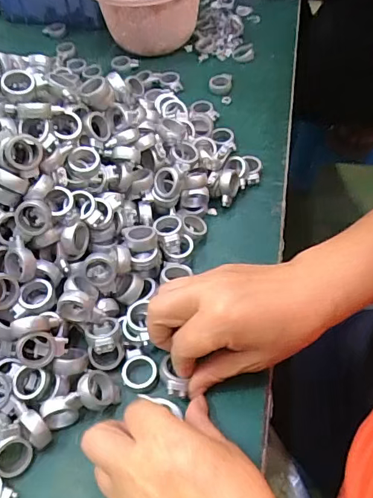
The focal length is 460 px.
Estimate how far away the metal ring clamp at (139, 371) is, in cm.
33.8
